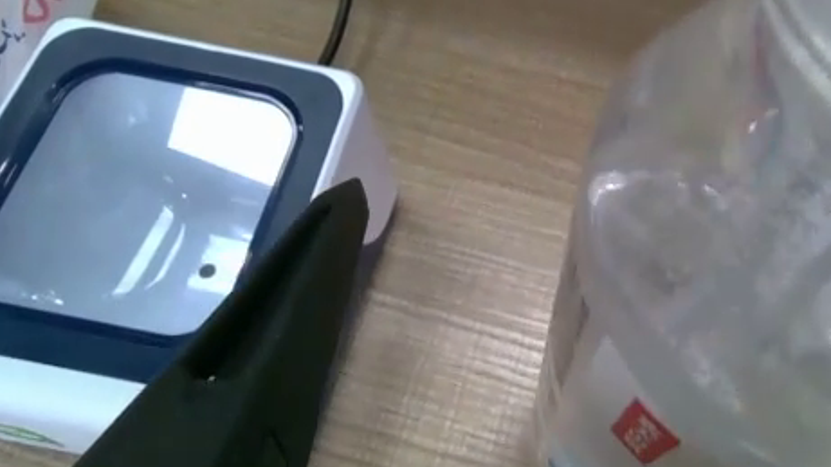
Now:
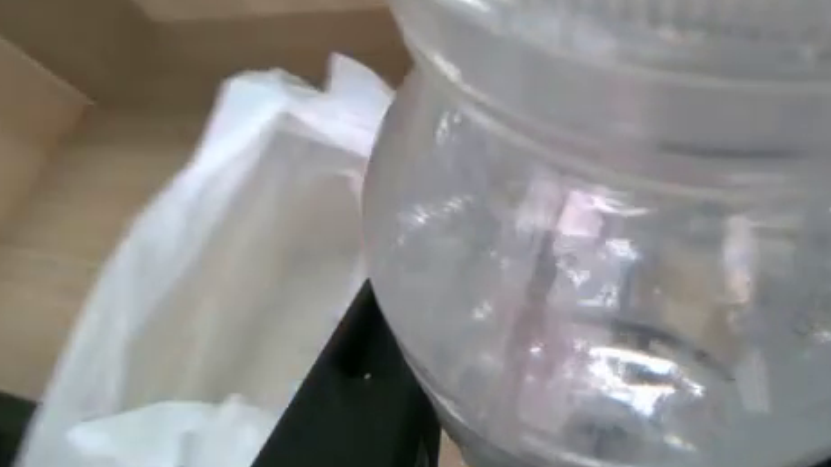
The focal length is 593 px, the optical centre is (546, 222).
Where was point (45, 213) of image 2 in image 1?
out of view
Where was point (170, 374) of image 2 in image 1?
out of view
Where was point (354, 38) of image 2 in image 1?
out of view
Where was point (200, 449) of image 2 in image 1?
out of view
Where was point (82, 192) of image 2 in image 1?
out of view
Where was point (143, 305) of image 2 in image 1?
out of view
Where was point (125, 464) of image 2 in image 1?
out of view
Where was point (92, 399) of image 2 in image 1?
out of view
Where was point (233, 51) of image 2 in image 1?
out of view
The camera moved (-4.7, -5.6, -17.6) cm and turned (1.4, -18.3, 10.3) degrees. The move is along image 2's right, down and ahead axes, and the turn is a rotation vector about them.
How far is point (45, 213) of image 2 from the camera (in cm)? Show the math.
In image 1: out of view, so can't triangulate
Depth by eye ~ 59.5 cm
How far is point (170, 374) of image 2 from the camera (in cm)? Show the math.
In image 1: out of view, so can't triangulate
Depth by eye ~ 40.8 cm
